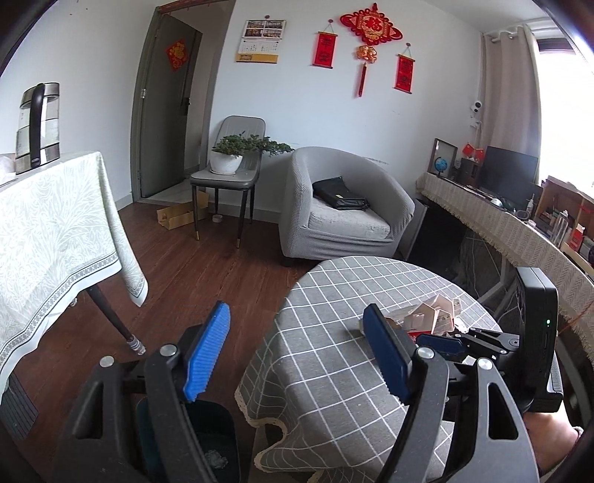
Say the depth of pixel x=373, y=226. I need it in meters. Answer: The camera is 1.199 meters from pixel x=373, y=226.
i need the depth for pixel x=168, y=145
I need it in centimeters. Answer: I'd estimate 213.0 centimeters.
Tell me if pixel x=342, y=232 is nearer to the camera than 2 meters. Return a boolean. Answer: true
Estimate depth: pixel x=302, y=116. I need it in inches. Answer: Somewhere near 57.5 inches.
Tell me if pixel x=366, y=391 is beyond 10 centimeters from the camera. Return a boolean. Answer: true
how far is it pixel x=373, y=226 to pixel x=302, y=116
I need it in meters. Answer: I'd say 0.951 meters.
